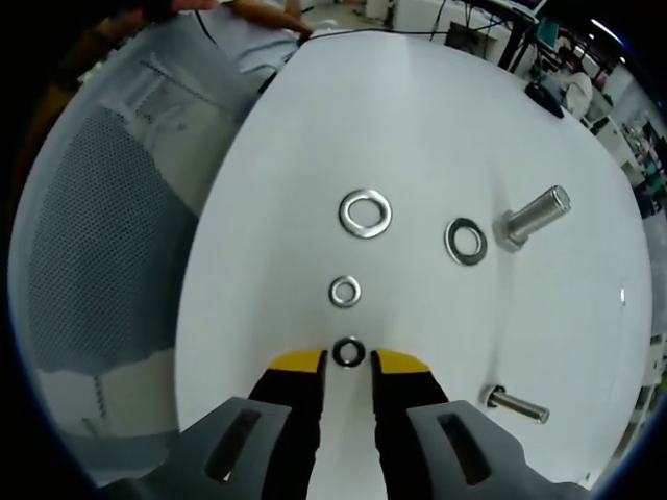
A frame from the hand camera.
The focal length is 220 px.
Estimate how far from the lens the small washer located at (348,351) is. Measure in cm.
~12.2 centimetres

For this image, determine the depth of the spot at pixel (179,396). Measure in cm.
~10.9 centimetres

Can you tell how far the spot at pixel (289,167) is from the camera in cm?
~15.7 centimetres

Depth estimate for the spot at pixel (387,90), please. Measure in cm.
~18.6 centimetres

